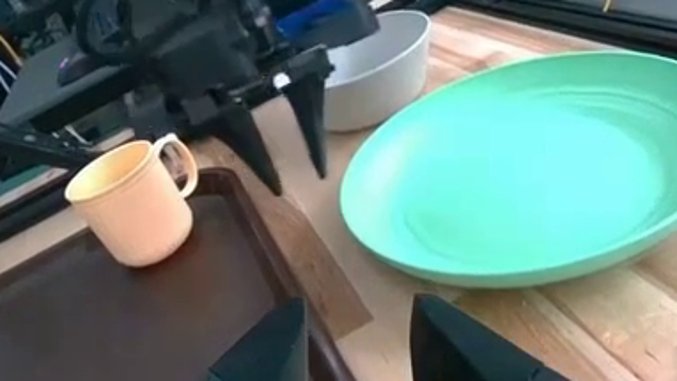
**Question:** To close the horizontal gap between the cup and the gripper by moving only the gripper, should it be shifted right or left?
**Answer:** left

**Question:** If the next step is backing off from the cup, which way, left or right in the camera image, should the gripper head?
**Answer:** right

